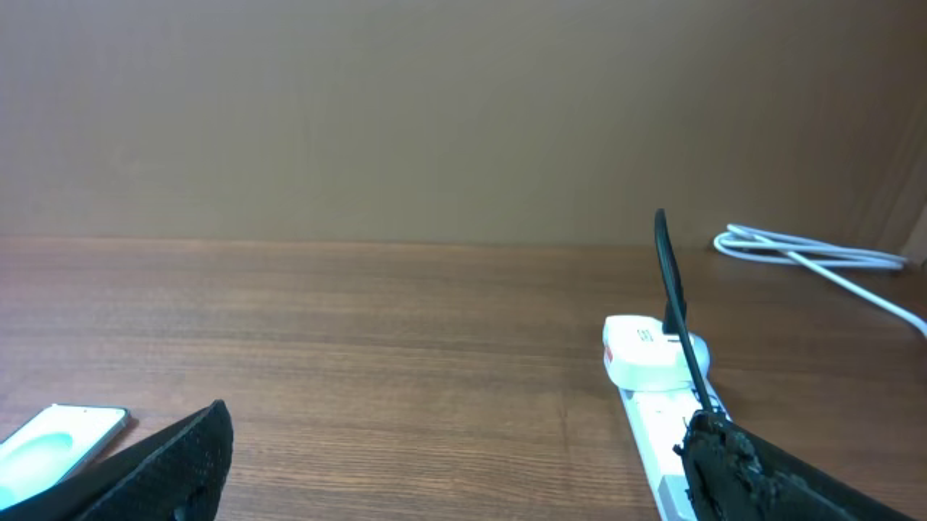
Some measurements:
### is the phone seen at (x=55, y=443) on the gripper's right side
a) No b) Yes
a) No

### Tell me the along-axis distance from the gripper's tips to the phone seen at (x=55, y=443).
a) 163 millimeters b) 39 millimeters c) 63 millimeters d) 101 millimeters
a) 163 millimeters

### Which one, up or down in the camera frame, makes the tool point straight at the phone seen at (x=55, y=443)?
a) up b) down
b) down

